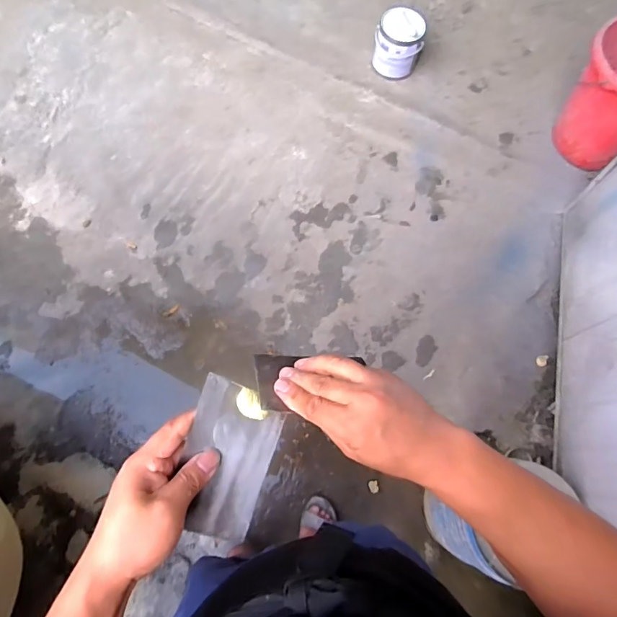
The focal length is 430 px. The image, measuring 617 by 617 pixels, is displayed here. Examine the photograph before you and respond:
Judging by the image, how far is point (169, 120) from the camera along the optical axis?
1.54m

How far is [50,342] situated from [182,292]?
0.43m

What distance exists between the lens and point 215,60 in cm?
160.7

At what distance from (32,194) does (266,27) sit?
1076mm

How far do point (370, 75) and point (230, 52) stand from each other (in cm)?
53.7

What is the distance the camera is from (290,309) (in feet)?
4.67

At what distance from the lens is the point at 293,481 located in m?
1.25

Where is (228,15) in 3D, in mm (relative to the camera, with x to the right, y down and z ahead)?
(-307, -1130, 1661)

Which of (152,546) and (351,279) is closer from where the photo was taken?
(152,546)

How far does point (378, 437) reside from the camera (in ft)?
1.05

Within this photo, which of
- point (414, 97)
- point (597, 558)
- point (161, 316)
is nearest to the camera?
point (597, 558)

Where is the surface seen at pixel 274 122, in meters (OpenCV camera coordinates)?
(-0.118, -0.655, 1.514)

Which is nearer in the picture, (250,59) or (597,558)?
(597,558)

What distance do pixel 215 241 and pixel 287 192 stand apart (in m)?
0.30

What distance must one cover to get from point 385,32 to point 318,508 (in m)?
1.55

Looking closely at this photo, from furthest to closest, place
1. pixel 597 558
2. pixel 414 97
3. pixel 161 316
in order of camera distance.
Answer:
1. pixel 414 97
2. pixel 161 316
3. pixel 597 558

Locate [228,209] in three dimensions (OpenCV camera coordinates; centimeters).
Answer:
(-27.5, -34.0, 147.6)

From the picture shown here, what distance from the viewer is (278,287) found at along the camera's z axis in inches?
56.35

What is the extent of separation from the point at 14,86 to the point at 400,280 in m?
1.62

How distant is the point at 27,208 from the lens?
5.010ft

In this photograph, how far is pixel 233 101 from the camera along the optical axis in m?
1.58

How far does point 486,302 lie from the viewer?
4.658 feet

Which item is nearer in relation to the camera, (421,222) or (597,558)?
(597,558)
